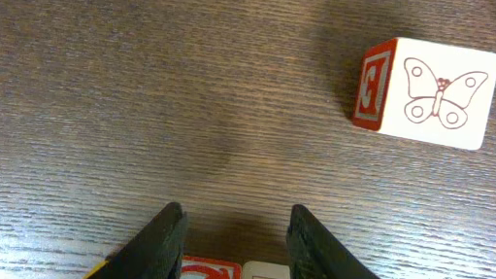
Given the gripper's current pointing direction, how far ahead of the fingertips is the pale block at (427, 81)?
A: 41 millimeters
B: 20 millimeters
B
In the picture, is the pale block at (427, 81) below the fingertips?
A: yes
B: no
B
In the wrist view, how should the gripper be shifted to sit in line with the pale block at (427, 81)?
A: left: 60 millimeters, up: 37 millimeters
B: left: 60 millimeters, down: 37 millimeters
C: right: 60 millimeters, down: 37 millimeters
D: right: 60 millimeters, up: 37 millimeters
D
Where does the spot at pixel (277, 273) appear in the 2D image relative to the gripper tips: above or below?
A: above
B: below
B
